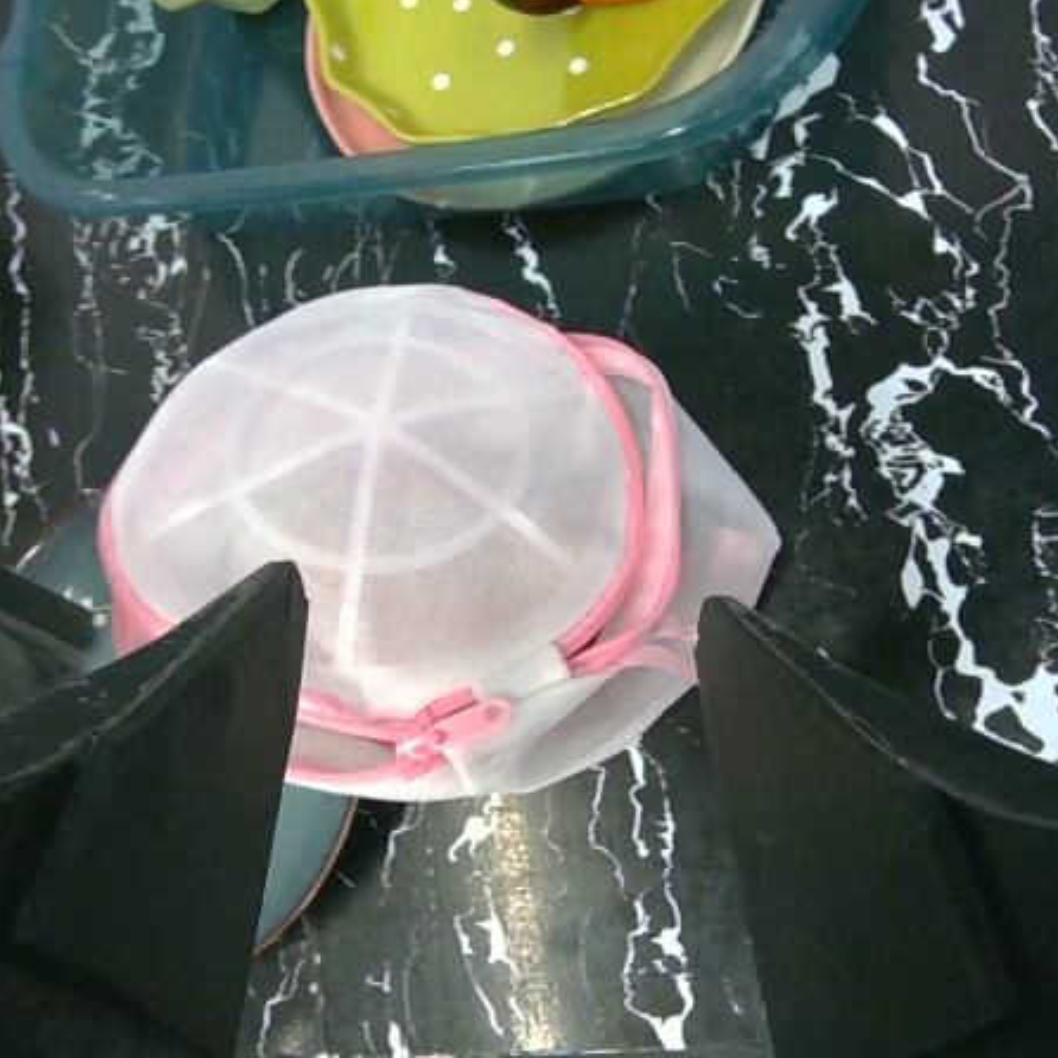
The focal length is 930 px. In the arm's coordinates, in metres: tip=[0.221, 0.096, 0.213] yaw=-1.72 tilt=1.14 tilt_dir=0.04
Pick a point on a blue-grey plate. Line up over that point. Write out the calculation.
Blue-grey plate: at (67, 561)
Spot straight below the gripper: (654, 656)
Gap right in the picture ≈ -0.285 m
Gap up in the picture ≈ 0.055 m
Picture right, in the arm's axes = (cos(yaw), sin(yaw)) = (cos(-1.72), sin(-1.72)) = (-0.149, -0.989)
Picture up, in the arm's axes = (-sin(yaw), cos(yaw)) = (0.989, -0.149)
Move = gap right × picture right + gap up × picture up = -0.285 × (-0.149, -0.989) + 0.055 × (0.989, -0.149) = (0.097, 0.274) m
New position = tip + move = (0.221, 0.096) + (0.097, 0.274) = (0.318, 0.370) m
Length of the move = √(0.097² + 0.274²) = 0.291 m
Lined up to begin with (within 0.02 m)? 0.291 ≥ 0.02, so no
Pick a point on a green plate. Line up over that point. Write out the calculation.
Green plate: at (447, 62)
Spot straight below the gripper: (654, 656)
Gap right in the picture ≈ -0.092 m
Gap up in the picture ≈ 0.257 m
Picture right, in the arm's axes = (cos(yaw), sin(yaw)) = (cos(-1.72), sin(-1.72)) = (-0.149, -0.989)
Picture up, in the arm's axes = (-sin(yaw), cos(yaw)) = (0.989, -0.149)
Move = gap right × picture right + gap up × picture up = -0.092 × (-0.149, -0.989) + 0.257 × (0.989, -0.149) = (0.268, 0.053) m
New position = tip + move = (0.221, 0.096) + (0.268, 0.053) = (0.489, 0.149) m
Length of the move = √(0.268² + 0.053²) = 0.273 m
Lined up to begin with (within 0.02 m)? 0.273 ≥ 0.02, so no
